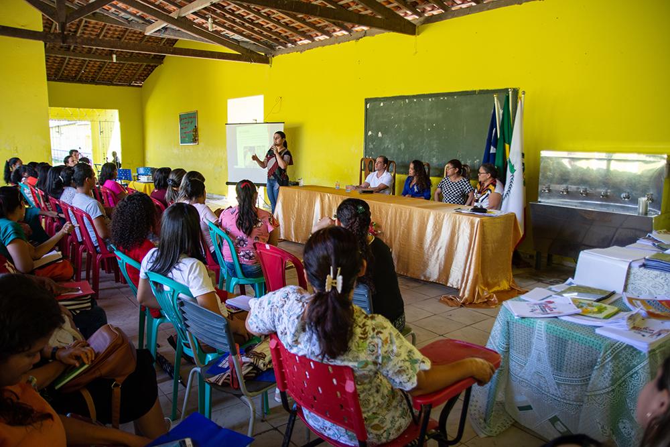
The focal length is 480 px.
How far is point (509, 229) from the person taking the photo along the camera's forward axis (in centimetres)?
403

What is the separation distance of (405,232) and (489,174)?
1.15 metres

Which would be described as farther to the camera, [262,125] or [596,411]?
[262,125]

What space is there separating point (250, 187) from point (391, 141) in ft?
13.0

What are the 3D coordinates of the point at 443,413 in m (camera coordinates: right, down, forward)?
(0.35, 0.61, 1.56)

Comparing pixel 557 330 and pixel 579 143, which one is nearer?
pixel 557 330

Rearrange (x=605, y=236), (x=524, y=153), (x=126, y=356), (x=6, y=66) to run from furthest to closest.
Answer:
1. (x=6, y=66)
2. (x=524, y=153)
3. (x=605, y=236)
4. (x=126, y=356)

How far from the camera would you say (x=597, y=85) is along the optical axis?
4.77 m

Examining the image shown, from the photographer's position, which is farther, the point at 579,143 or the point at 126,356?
the point at 579,143

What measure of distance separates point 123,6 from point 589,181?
27.8 ft

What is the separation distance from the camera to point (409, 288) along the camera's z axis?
14.1 feet

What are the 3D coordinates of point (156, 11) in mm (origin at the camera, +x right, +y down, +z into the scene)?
(-2629, -3127, 7113)

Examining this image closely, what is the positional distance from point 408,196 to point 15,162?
15.7 ft

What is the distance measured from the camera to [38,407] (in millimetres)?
1180

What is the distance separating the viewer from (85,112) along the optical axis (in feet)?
49.2

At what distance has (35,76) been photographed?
302 inches

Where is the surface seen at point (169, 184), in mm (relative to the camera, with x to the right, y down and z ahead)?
(-1470, -346, 4301)

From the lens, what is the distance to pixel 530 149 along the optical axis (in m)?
5.40

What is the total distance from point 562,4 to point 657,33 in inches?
39.1

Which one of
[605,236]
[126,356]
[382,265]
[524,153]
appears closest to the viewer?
[126,356]

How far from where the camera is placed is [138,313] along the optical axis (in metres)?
3.57

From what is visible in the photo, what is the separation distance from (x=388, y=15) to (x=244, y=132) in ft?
13.2

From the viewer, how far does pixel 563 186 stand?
4848 millimetres
